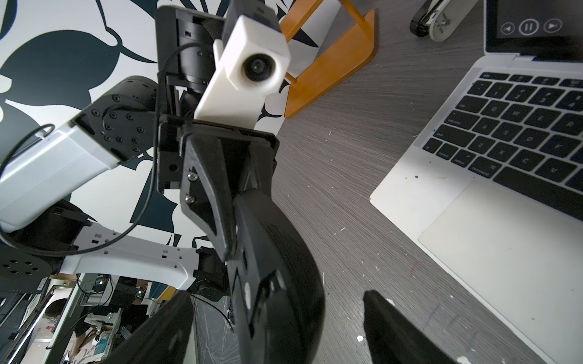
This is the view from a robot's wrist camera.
Input: I'd like the distance from the camera to the laptop at 410,189. Give it in millimetres.
Output: approximately 268mm
Input: Which is the more faraway one, point 88,196 or point 215,111?
Output: point 88,196
Input: Pick the nearer of point 233,295 and point 412,264.
Output: point 233,295
Input: Based on this photo, what's the distance between the laptop at 410,189 and point 233,295 in millimetres?
Output: approximately 256mm
Input: Give me the depth of point 196,136. Give it in millimetres.
Output: approximately 139mm
Input: how much deeper in the frame is point 339,245 than point 481,212
Give it in millimetres.
Output: approximately 128mm
Input: So how far is point 88,196 from point 196,136 in millimetres?
Output: approximately 648mm
Input: how far is point 412,264 from point 339,245 in real life
Give it in millimetres.
Output: approximately 109mm
